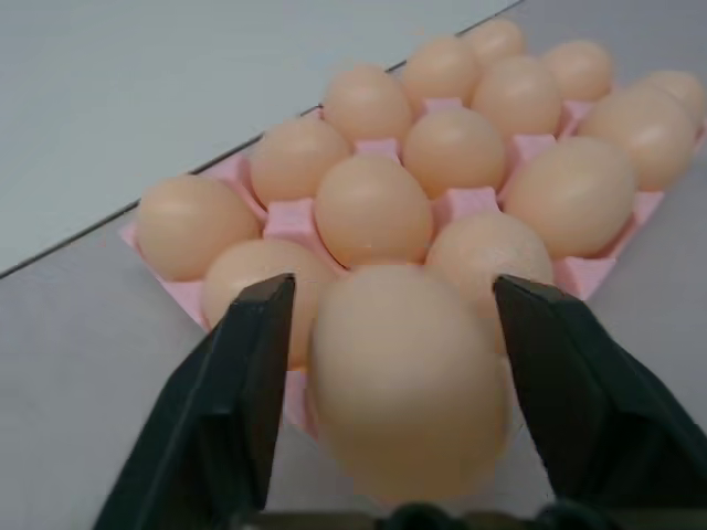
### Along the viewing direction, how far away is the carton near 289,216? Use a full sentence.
From the lens, the carton near 289,216 is about 14.5 cm away.

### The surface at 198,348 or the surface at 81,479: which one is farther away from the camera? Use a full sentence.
When the surface at 198,348 and the surface at 81,479 are compared by camera distance, the farther is the surface at 81,479.

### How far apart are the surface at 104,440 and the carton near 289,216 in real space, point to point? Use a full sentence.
Measured in 3D, the distance from the surface at 104,440 to the carton near 289,216 is 8.7 cm.

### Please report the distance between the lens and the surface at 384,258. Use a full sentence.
The distance between the lens and the surface at 384,258 is 13.6 cm.

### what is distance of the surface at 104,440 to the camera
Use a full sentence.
The surface at 104,440 lies at roughly 12.6 cm from the camera.

